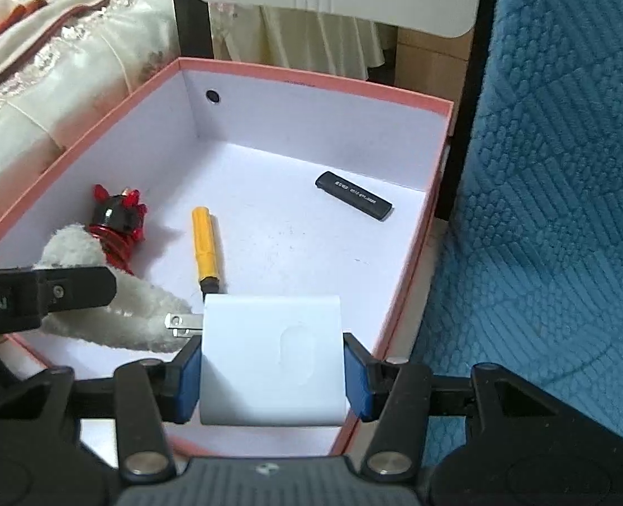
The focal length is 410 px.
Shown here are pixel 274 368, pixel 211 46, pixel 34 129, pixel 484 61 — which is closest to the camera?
pixel 274 368

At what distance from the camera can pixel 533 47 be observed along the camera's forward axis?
0.774 feet

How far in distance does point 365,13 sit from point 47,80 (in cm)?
33.7

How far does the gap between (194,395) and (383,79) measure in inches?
40.80

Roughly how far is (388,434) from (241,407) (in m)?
0.066

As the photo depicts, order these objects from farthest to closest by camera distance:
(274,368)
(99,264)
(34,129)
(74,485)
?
(34,129), (99,264), (274,368), (74,485)

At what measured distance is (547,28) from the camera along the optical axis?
0.731ft

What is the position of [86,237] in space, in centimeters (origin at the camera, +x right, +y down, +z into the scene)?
(-11.4, -0.8, 18.7)

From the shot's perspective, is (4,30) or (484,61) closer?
(484,61)

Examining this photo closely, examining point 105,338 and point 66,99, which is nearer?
point 105,338

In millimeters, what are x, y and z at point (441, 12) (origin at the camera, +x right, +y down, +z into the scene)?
(117, -204, 297)

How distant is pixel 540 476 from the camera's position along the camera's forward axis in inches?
1.97

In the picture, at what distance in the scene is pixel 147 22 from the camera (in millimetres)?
416

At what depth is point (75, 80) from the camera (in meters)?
0.362

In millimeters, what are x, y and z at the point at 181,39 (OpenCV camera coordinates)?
(-151, -256, 426)

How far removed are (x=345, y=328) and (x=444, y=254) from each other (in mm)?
122

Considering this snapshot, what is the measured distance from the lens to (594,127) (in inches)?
10.32

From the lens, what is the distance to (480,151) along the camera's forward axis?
313mm

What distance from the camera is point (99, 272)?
0.176 meters

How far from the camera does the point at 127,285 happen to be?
210 millimetres

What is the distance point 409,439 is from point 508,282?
0.360m

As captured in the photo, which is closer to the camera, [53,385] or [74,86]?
[53,385]

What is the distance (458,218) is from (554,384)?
0.592 feet
